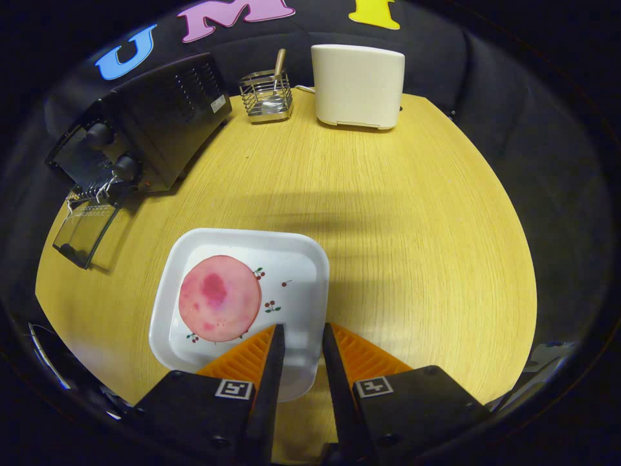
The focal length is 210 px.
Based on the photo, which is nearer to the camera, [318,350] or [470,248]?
[318,350]

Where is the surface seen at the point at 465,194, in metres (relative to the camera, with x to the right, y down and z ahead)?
(0.196, -0.058, 0.212)

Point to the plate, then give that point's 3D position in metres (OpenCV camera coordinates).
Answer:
(299,259), at (-0.009, 0.026, 0.184)

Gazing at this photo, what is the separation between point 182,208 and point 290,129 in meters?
0.210

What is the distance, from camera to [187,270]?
18.4 centimetres

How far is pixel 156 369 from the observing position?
0.128 metres

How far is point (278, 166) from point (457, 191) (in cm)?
22.7

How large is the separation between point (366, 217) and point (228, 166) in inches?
7.73

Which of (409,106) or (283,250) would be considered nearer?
(283,250)

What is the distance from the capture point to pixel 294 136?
11.20 inches

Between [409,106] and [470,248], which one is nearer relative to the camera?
[470,248]

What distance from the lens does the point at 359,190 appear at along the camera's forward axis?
8.68 inches

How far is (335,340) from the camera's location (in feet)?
0.382

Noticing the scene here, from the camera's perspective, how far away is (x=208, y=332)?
15.1 cm

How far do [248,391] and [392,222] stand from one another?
0.194 meters

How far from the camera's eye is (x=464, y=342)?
0.130 meters

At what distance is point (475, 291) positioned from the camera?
0.154 metres

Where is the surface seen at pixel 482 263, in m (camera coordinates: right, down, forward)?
(0.182, 0.034, 0.167)
